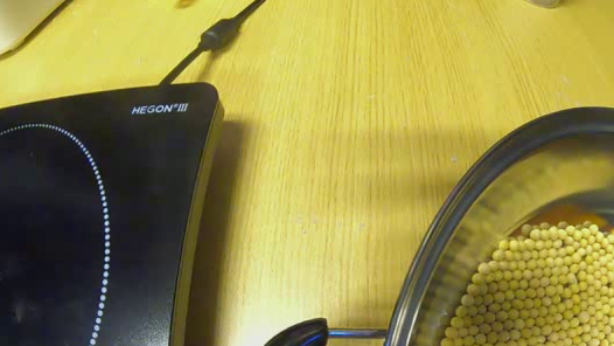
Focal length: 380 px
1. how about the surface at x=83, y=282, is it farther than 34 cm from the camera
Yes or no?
No
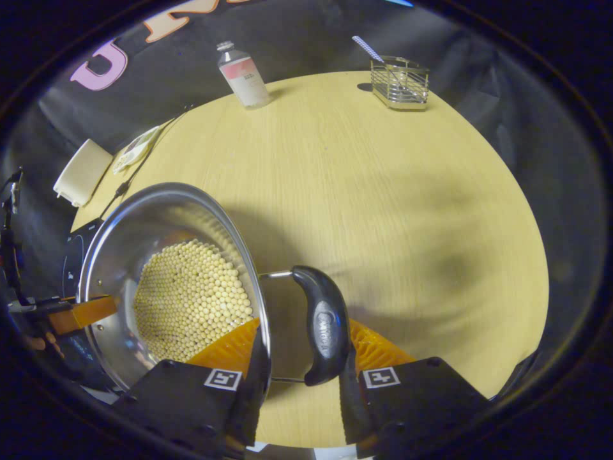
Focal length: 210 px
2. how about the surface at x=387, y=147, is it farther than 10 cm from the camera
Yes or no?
Yes
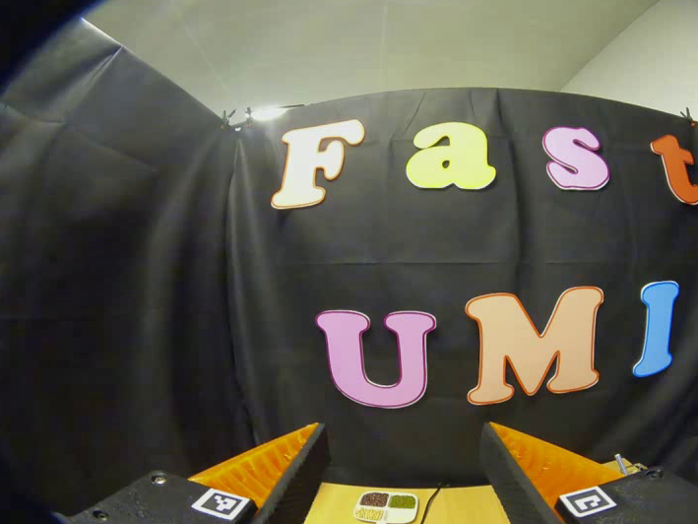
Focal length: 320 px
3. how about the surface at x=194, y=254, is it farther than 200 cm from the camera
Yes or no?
No
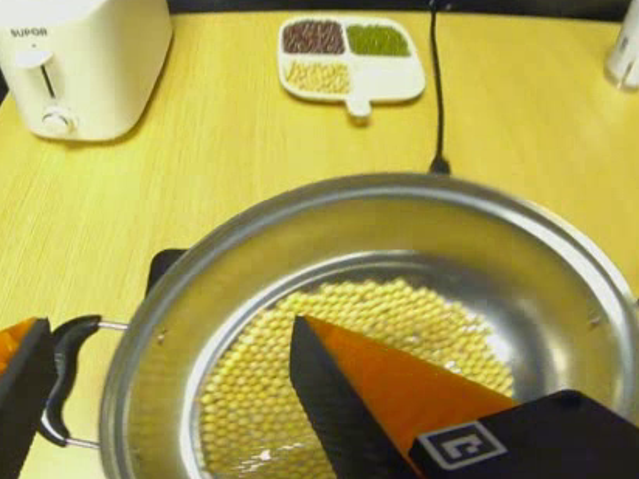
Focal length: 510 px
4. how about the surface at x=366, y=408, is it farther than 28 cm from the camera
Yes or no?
No
